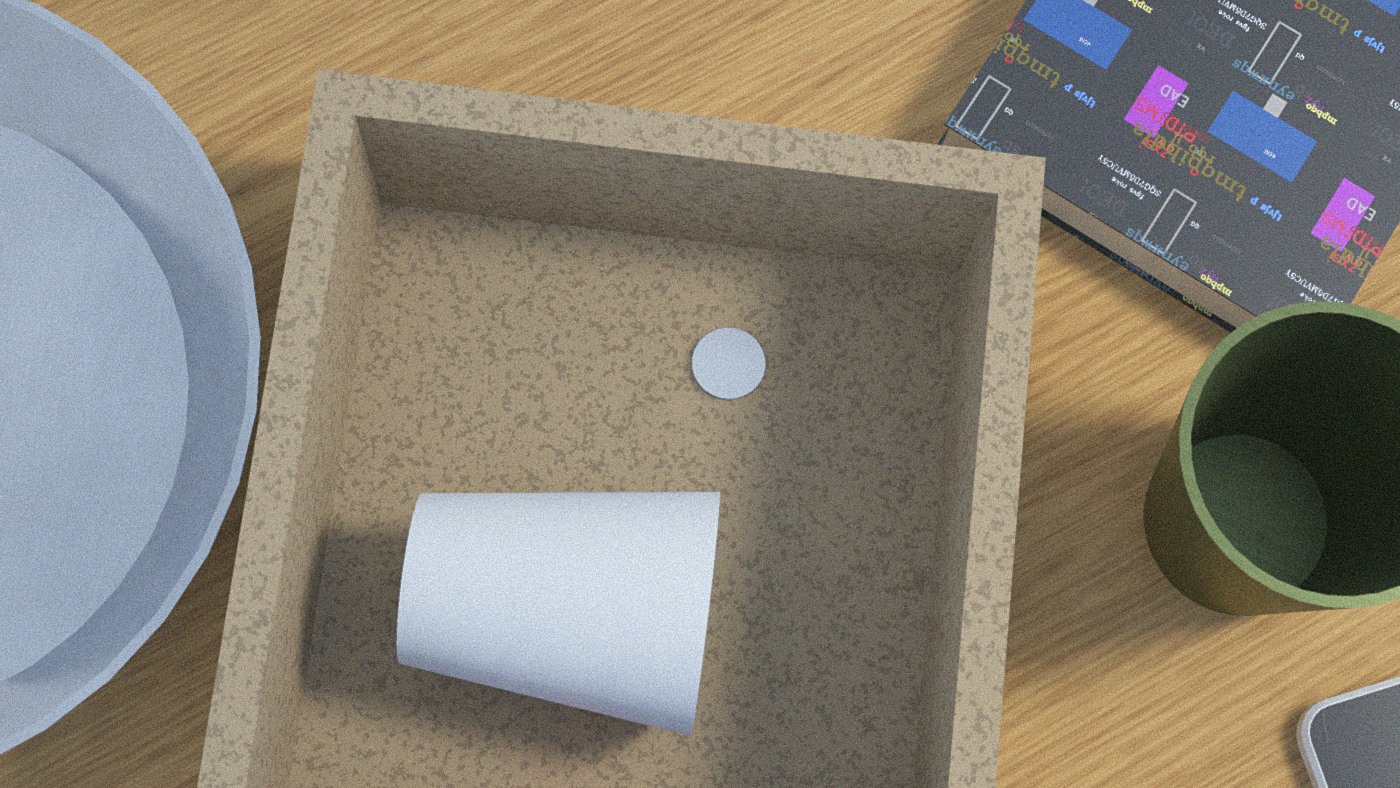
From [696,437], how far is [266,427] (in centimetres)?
13.7

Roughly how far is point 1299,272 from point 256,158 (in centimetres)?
31.5

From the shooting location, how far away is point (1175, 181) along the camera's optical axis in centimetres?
67.1

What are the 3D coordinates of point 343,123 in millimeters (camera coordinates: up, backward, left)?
(73, -609, 97)

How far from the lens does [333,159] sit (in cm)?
60.7

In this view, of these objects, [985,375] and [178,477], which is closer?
[985,375]

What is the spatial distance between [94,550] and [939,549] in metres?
0.244

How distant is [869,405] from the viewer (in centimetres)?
67.0

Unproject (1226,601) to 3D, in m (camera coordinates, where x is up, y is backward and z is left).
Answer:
(-0.058, -0.629, -0.147)

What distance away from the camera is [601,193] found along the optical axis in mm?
649

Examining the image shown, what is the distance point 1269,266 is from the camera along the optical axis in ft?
2.185

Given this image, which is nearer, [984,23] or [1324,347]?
[1324,347]

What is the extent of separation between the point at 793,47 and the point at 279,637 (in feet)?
0.813

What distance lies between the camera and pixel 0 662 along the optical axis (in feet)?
2.100

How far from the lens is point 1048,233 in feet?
2.261

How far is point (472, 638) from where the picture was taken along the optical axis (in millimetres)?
595

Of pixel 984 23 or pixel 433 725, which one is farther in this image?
pixel 984 23
